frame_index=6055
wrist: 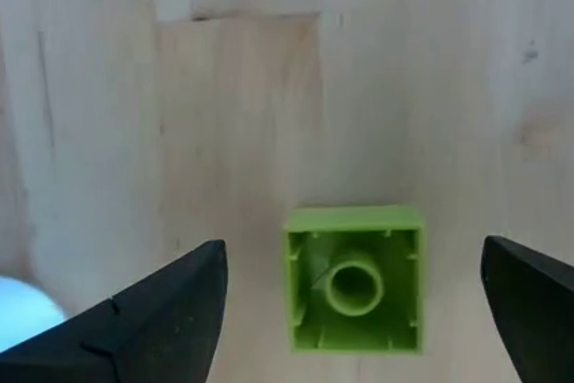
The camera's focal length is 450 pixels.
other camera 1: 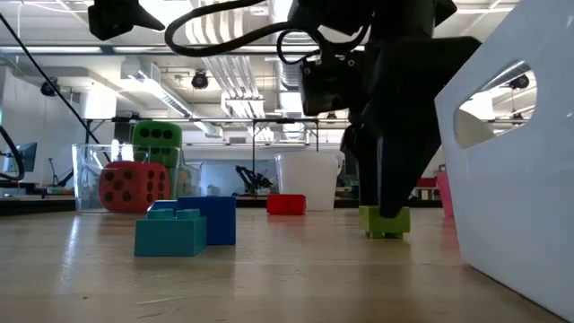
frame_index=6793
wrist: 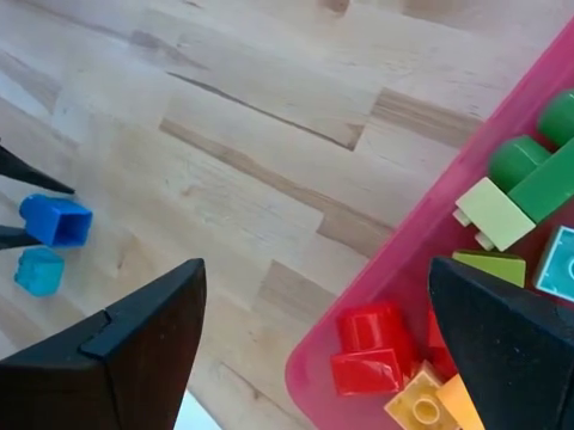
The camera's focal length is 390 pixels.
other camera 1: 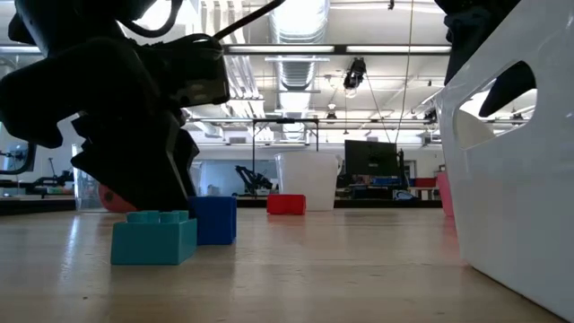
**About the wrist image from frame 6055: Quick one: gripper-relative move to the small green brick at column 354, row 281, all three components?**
Left 3 mm, then down 3 mm, then back 3 mm

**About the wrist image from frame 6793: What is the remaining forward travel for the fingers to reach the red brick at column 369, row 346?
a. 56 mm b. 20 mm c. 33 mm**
a.

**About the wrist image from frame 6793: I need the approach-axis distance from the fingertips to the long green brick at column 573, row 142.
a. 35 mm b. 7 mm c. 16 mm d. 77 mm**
d.

